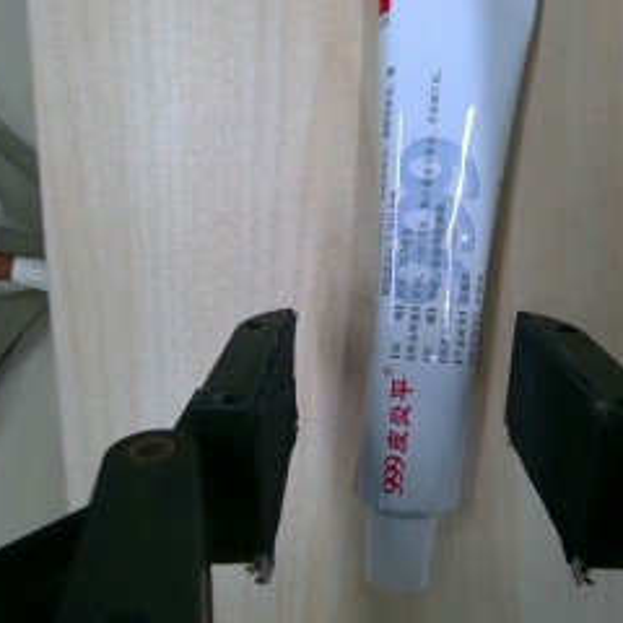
Operator: Work out how far the white lid at <398, 536> is from the camera's viewpoint. Give it in inches. Roughly is fine.
Robot: I'd say 4 in.
Operator: Give an estimate of the distance between the white lid at <398, 536> and the white toothpaste tube at <452, 42>. Give it in inches. Roughly is fine.
Robot: About 4 in apart.
